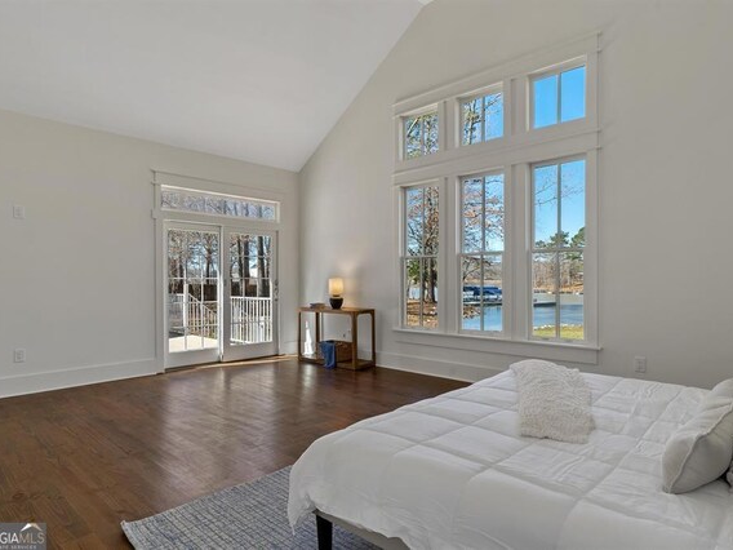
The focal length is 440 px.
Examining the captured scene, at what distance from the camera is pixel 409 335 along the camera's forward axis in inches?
219

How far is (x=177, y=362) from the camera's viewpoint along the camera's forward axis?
5843 millimetres

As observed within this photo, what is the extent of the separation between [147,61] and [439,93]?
322cm

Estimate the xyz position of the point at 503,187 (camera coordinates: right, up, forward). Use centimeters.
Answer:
(148, 94, 470)

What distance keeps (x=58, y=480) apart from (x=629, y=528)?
2946 millimetres

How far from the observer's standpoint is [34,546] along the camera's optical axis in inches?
78.9

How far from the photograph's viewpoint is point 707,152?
347 cm

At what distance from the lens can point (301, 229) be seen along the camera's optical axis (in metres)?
7.14

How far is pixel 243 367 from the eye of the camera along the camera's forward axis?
5.95 metres

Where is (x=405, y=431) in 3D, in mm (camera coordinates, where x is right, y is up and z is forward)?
(157, -621, 1742)

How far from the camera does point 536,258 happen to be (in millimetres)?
4525

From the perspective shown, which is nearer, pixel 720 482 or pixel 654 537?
pixel 654 537

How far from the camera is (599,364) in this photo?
4.03 metres

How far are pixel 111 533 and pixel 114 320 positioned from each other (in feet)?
12.1

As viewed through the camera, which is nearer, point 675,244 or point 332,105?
point 675,244

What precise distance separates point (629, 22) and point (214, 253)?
5.38 m

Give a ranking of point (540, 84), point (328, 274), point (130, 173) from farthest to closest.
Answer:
point (328, 274) → point (130, 173) → point (540, 84)

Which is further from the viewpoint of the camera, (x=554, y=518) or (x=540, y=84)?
(x=540, y=84)

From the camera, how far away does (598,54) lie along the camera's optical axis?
4023mm

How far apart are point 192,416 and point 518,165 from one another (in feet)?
12.9

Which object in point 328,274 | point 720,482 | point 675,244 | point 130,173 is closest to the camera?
point 720,482

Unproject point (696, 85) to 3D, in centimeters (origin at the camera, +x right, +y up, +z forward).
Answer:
(268, 154, 352)

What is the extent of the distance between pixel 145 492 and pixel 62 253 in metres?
3.50
